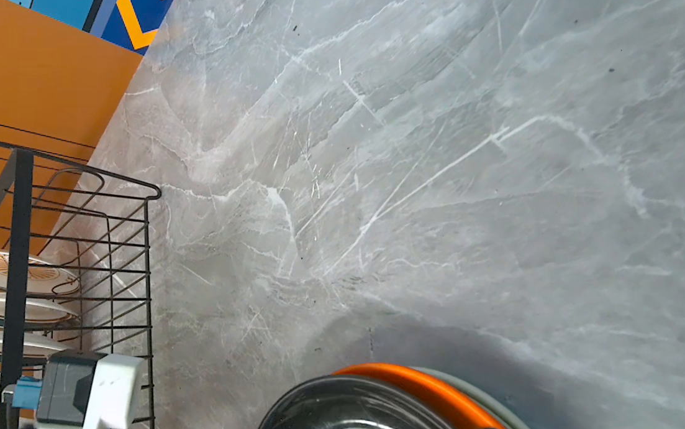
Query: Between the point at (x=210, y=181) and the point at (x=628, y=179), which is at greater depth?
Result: the point at (x=210, y=181)
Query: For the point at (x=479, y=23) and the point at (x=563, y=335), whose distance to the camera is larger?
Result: the point at (x=479, y=23)
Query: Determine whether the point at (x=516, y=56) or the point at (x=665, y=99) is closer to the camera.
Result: the point at (x=665, y=99)
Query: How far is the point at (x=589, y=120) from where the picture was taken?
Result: 21.1 cm
